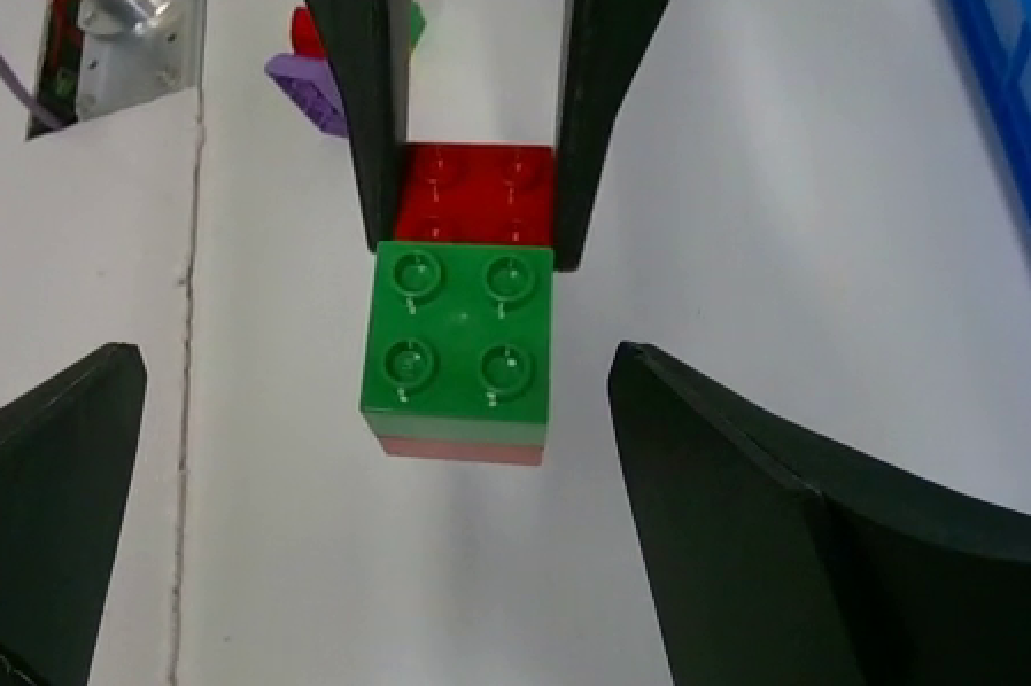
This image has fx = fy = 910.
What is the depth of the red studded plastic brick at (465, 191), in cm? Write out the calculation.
Actual span ≈ 3.0 cm
Opposite edges: (404, 189), (549, 196)
Span in pixels = √((549 - 404)² + (196 - 189)²) = 145 px
Depth = focal length × actual span / span in pixels = 910 × 3.0 / 145 = 18.8 cm
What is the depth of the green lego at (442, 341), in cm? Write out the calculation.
Actual span ≈ 3.1 cm
Opposite edges: (368, 338), (547, 347)
Span in pixels = √((547 - 368)² + (347 - 338)²) = 179 px
Depth = focal length × actual span / span in pixels = 910 × 3.1 / 179 = 15.8 cm
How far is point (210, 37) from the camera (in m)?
0.555
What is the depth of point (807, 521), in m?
0.083
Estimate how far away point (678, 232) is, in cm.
38.8
